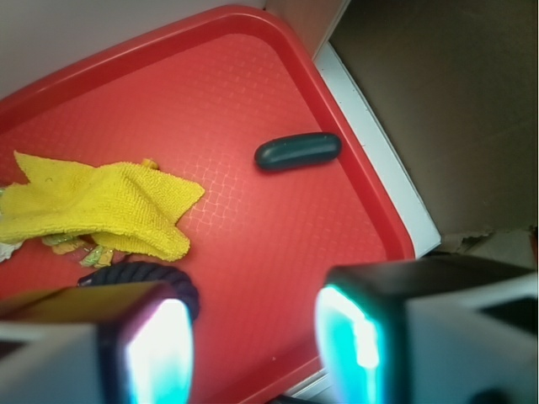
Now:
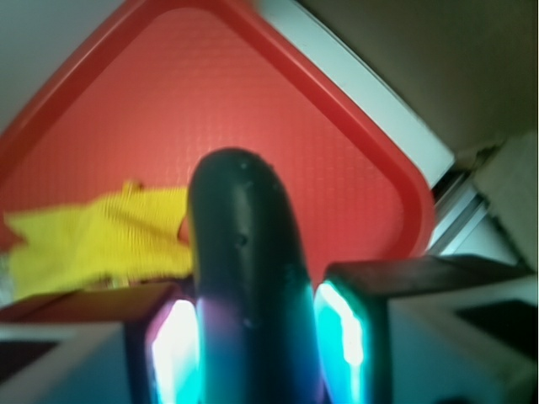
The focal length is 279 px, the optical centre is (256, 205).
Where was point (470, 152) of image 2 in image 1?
[456, 237]
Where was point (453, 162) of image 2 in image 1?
[439, 243]
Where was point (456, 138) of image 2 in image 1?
[447, 222]
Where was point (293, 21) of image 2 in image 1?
[337, 80]
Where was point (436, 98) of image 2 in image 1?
[439, 182]
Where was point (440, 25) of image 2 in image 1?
[461, 119]
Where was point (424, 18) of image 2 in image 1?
[449, 110]
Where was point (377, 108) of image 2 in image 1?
[386, 175]
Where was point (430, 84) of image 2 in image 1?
[438, 168]
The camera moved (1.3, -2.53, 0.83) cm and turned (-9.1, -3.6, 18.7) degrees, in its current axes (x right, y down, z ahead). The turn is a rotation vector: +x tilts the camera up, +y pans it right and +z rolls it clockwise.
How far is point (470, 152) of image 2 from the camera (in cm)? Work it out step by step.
In image 1: (456, 237)
Lens distortion: too large to triangulate
Depth ≈ 21.7 cm
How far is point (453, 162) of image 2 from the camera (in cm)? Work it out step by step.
In image 1: (439, 243)
Lens distortion: too large to triangulate
Depth ≈ 23.4 cm
